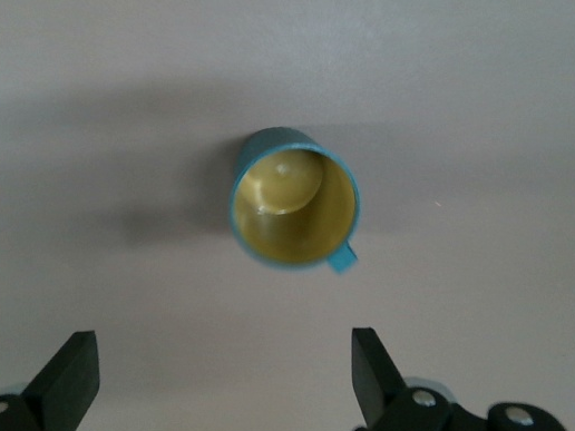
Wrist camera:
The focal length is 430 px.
Prompt: Compute the left/right, up/down and forward/back components of the move to the cup @ (x=293, y=206), in the hand frame.
A. 1.8 inches right, 0.5 inches up and 8.0 inches forward
B. 1.8 inches left, 0.5 inches up and 8.0 inches forward
Response: A.

